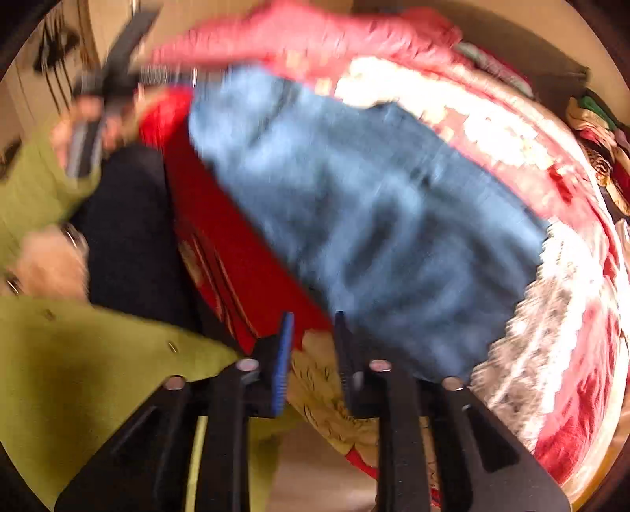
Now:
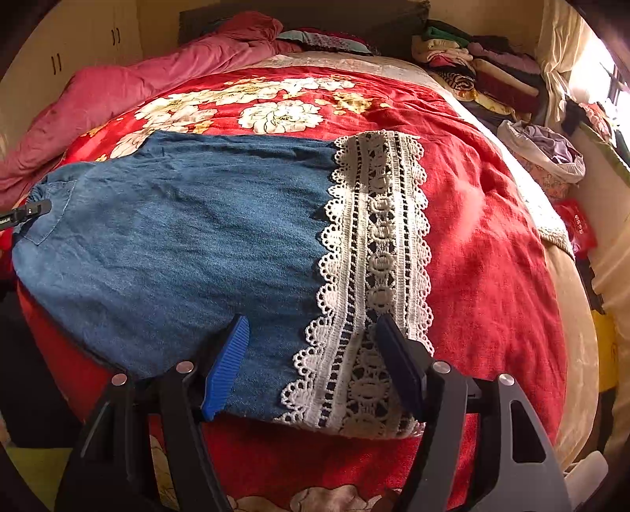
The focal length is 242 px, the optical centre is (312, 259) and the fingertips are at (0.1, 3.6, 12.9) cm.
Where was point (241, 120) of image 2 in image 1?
[464, 132]
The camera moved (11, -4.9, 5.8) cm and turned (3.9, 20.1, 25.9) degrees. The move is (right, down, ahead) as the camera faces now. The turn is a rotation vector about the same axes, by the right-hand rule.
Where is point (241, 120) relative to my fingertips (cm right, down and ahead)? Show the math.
Same point in image 1: (464, 132)
Lens distortion: too large to triangulate
Depth by eye ≈ 25.4 cm
Right of the camera ≈ -8.8 cm
Down from the camera ≈ -17.1 cm
From the fingertips = (right, down, depth) - fingertips = (-8.8, -17.1, 25.4) - (0.1, 3.6, 12.9) = (-8.9, -20.7, 12.5) cm
Between the fingers? no
